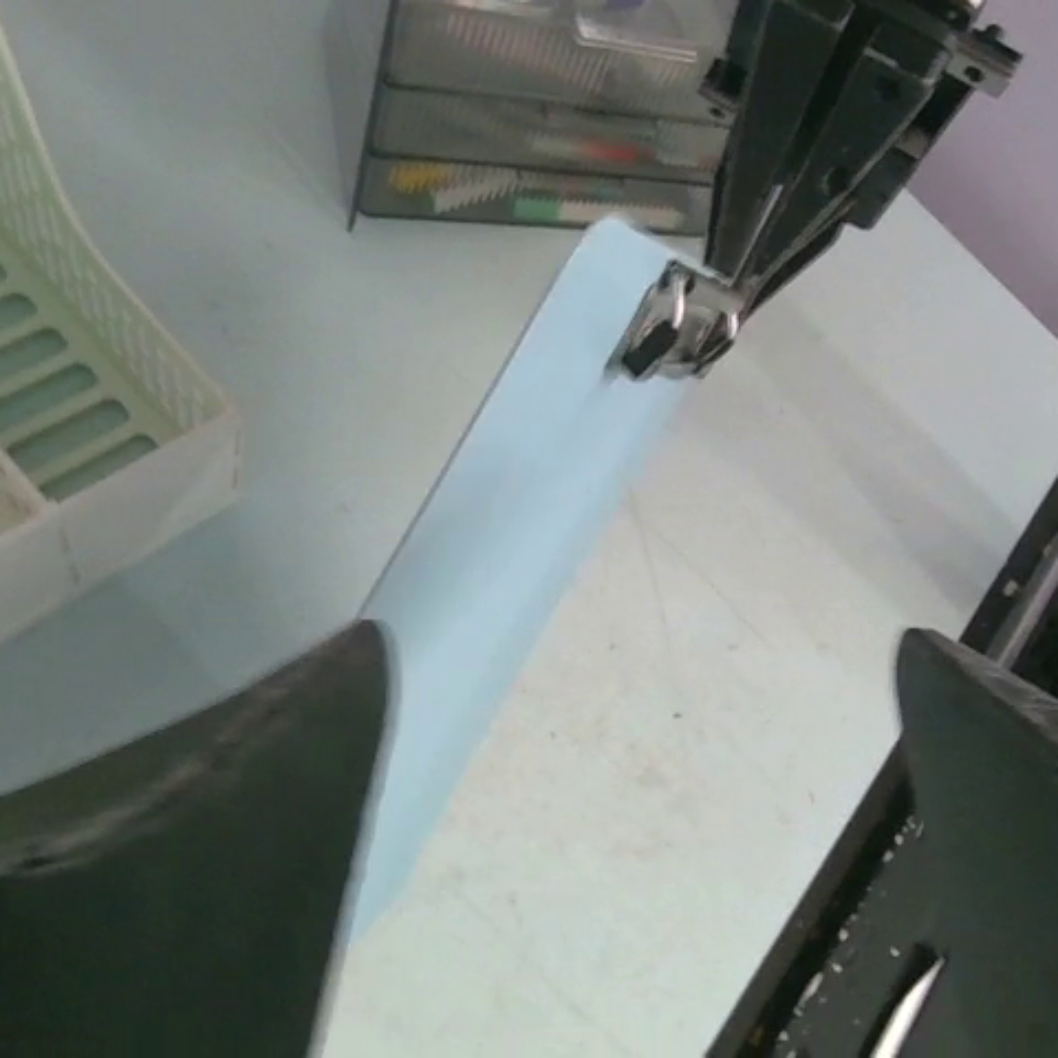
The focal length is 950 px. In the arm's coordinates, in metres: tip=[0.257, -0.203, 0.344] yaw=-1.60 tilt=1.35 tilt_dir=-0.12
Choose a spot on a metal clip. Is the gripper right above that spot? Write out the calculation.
Metal clip: pixel (686, 325)
Where the gripper would land: (361, 874)
Error right in the image: about 0.052 m
Error up in the image: about 0.143 m
Image right, in the arm's axes = (cos(yaw), sin(yaw)) = (cos(-1.60), sin(-1.60)) = (-0.029, -1.000)
Image up, in the arm's axes = (-sin(yaw), cos(yaw)) = (1.000, -0.029)
Move = error right * image right + error up * image up = 0.052 * (-0.029, -1.000) + 0.143 * (1.000, -0.029) = (0.141, -0.056) m
New position = tip + move = (0.257, -0.203) + (0.141, -0.056) = (0.398, -0.259) m
Length of the move = sqrt(0.141^2 + (-0.056)^2) = 0.152 m
Lined up (within 0.02 m)? 0.152 >= 0.02, so no
